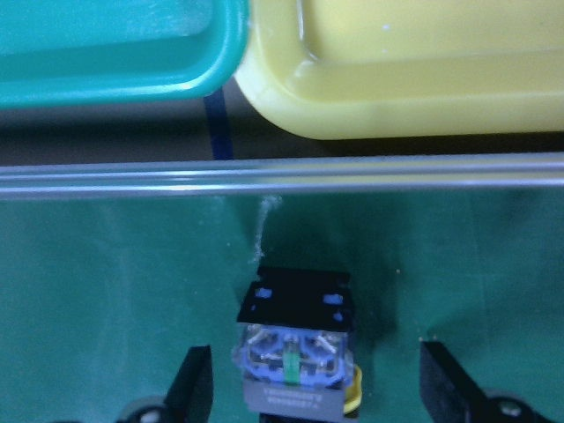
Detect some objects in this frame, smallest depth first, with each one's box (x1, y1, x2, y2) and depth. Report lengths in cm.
yellow plastic tray: [236, 0, 564, 139]; 16.3 cm
teal plastic tray: [0, 0, 249, 108]; 18.4 cm

